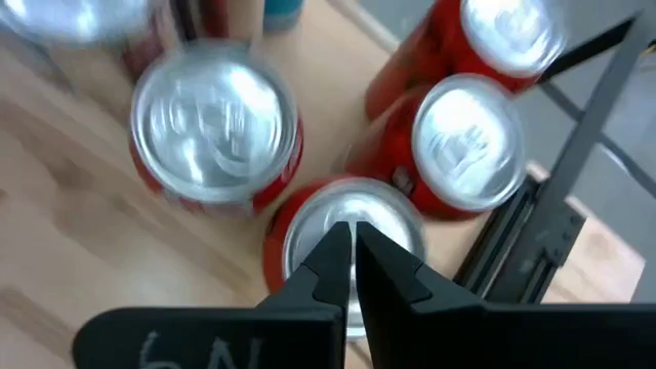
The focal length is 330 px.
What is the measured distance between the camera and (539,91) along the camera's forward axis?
4.731 ft

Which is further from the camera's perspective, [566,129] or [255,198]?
[566,129]

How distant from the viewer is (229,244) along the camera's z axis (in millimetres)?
265

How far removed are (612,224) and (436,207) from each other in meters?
1.76

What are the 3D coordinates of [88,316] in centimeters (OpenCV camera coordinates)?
(-17.1, 9.7, 23.7)

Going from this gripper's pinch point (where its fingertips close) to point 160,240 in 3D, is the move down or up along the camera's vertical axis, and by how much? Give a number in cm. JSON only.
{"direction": "down", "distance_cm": 2.7}

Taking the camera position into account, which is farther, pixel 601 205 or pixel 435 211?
pixel 601 205

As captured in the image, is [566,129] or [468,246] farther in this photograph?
[566,129]

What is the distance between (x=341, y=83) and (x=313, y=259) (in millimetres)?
209

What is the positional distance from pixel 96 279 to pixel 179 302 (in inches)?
2.41

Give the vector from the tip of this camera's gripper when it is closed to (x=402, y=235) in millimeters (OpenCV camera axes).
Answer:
(19, 2, 17)

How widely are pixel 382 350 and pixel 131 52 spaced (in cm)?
11.6

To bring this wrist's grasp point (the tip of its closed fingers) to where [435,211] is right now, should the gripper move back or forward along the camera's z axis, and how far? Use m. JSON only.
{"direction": "forward", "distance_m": 0.026}

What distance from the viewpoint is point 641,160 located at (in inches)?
59.50

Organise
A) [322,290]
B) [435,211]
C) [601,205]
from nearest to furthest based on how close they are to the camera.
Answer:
[322,290]
[435,211]
[601,205]

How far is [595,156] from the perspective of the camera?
1.45 m

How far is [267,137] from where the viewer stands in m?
0.11

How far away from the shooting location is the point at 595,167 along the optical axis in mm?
1442

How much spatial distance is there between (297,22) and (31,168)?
0.744 ft

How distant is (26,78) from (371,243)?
0.990ft

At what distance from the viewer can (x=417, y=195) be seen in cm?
13.2

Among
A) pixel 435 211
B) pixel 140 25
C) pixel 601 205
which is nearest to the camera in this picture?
pixel 140 25

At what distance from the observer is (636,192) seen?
147.8cm

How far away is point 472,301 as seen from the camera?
0.06 metres

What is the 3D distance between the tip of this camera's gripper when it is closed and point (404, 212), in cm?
2.9

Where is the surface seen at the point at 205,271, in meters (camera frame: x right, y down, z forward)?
(-0.094, 0.070, 0.259)

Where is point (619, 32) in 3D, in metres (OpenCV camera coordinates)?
(0.147, -0.074, 0.164)
